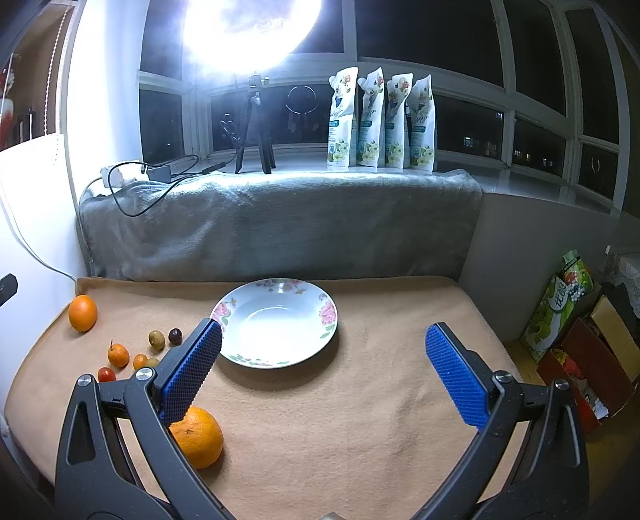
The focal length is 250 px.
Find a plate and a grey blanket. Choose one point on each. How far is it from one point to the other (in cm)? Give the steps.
Plate: at (274, 322), depth ≈ 34.7 cm
Grey blanket: at (219, 226), depth ≈ 35.8 cm
Offset in the image plane ≈ 16.8 cm
Depth offset = 35.8 − 34.7 = 1.1 cm
Total distance = √(offset in the image plane² + depth offset²) = √(16.8² + 1.1²) = 16.8 cm
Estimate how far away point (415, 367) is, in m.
0.266
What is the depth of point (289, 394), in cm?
24.3
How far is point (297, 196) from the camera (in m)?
0.352
